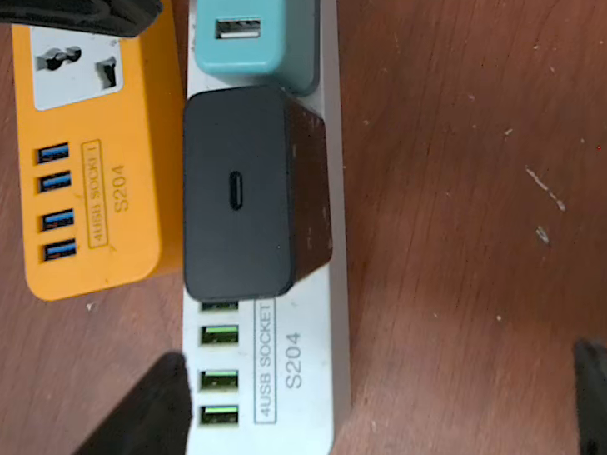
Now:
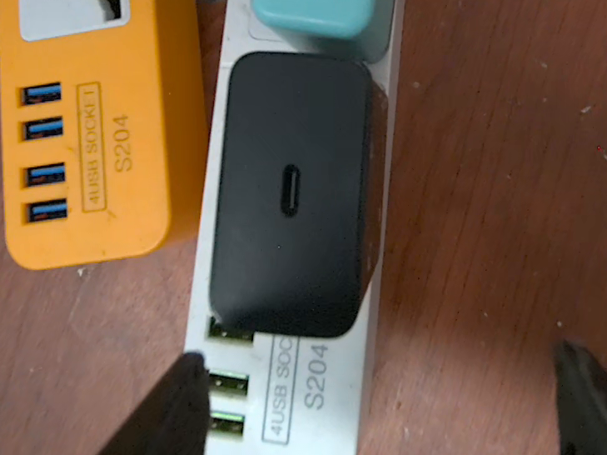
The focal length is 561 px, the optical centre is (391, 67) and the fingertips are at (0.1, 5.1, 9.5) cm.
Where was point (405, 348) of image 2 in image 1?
[370, 350]
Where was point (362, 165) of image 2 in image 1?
[287, 161]
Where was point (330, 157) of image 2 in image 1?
[264, 161]
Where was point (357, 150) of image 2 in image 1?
[281, 150]
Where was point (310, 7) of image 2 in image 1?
[238, 55]
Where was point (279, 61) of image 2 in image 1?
[218, 96]
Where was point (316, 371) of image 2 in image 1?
[292, 356]
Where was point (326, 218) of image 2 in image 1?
[264, 207]
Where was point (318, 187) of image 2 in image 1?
[257, 185]
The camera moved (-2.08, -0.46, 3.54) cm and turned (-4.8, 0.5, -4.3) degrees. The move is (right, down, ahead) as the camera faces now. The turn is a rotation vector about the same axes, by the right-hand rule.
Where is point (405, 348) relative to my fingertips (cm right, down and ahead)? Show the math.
In image 1: (370, 350)
Lens distortion: small
Corrected for the turn = (370, 350) rotated by (4.8, -0.5, 4.3) degrees = (347, 291)
Disparity in x = 347 - 405 = -58 px
Pixels from centre = 347 - 391 = -44 px
Depth = (focal length · move right - pixels from centre · move ahead) / disparity = (561 · (-2.08) - (-44) · 3.54) / (-58) = (-1166.88 - (-155.76)) / (-58) = -1011.12 / (-58) = 17.4 cm
Right of the camera ≈ 0.5 cm
Down from the camera ≈ 8.1 cm
From the fingertips = (right, down, depth) - fingertips = (0.5, 8.1, 17.4) - (0.1, 5.1, 9.5) = (0.4, 3.0, 7.9) cm
If I closed now, would that point be between the fingertips? no
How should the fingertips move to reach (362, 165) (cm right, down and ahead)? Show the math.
In image 1: (287, 161)
Lens distortion: small
Corrected for the turn = (287, 161) rotated by (4.8, -0.5, 4.3) degrees = (278, 105)
Disparity in x = 278 - 362 = -84 px
Pixels from centre = 278 - 391 = -113 px
Depth = (focal length · move right - pixels from centre · move ahead) / disparity = (561 · (-2.08) - (-113) · 3.54) / (-84) = (-1166.88 - (-400.02)) / (-84) = -766.86 / (-84) = 9.1 cm
Right of the camera = (x - centre x) · depth / focal length = (362 - 391) · 9.1 / 561 = -0.5 cm
Down from the camera = (y - centre y) · depth / focal length = (165 - 67) · 9.1 / 561 = 1.6 cm
From the fingertips = (right, down, depth) - fingertips = (-0.5, 1.6, 9.1) - (0.1, 5.1, 9.5) = (-0.6, -3.5, -0.4) cm
If I closed now, would that point be between the fingertips? no
